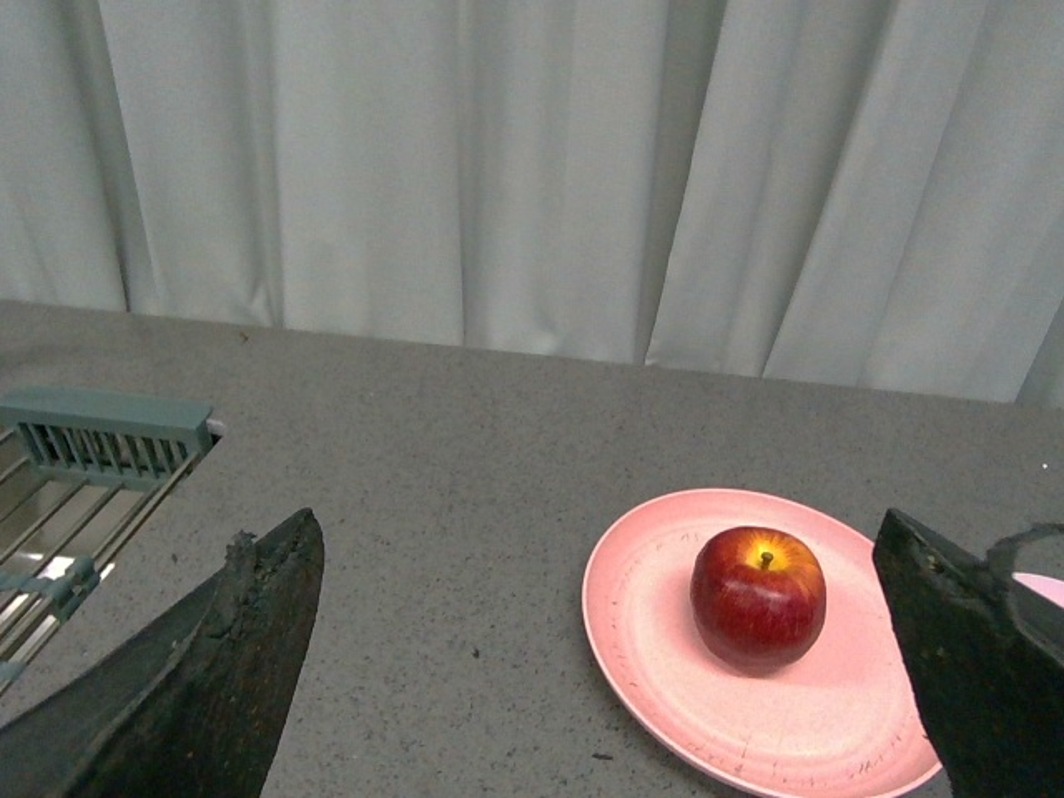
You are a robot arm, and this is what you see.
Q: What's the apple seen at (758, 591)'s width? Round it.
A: ~7 centimetres
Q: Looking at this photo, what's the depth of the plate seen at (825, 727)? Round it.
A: ~38 centimetres
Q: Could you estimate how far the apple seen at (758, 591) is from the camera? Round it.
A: ~37 centimetres
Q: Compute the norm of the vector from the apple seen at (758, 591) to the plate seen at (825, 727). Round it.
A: ~9 centimetres
